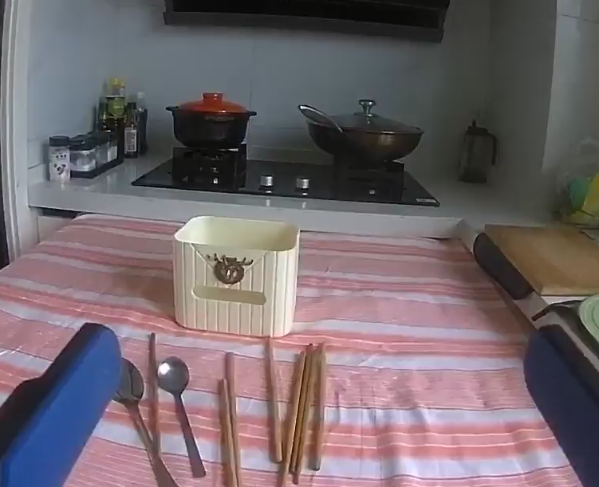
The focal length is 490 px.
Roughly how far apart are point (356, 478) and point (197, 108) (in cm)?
106.5

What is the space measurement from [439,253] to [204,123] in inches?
27.04

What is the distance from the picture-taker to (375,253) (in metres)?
0.98

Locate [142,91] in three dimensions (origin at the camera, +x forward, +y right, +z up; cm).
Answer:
(155.2, -54.0, 50.5)

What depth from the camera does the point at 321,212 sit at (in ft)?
3.51

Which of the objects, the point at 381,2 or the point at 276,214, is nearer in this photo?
the point at 276,214

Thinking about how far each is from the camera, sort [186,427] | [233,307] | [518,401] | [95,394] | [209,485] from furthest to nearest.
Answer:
[233,307], [518,401], [186,427], [209,485], [95,394]

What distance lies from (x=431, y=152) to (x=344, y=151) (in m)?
0.48

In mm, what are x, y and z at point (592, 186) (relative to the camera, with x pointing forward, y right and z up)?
(941, 645, 108)

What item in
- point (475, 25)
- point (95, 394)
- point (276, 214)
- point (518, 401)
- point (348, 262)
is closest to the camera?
point (95, 394)

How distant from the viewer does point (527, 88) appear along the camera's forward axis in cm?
118.0

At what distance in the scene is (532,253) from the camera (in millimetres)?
791

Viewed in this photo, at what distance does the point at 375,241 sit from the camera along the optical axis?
1.05 m

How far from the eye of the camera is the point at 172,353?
59.4cm

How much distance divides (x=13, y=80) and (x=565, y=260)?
3.884 ft

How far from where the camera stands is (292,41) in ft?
4.91

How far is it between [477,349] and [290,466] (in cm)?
33.5

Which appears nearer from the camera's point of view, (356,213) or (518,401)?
(518,401)

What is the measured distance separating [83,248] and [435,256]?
0.70 metres

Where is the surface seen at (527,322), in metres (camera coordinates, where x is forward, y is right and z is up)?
(0.712, 0.357, -0.133)

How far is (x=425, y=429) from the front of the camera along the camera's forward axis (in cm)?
48.0

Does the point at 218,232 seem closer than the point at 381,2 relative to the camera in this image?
Yes

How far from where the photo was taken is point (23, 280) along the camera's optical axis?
71.6 centimetres
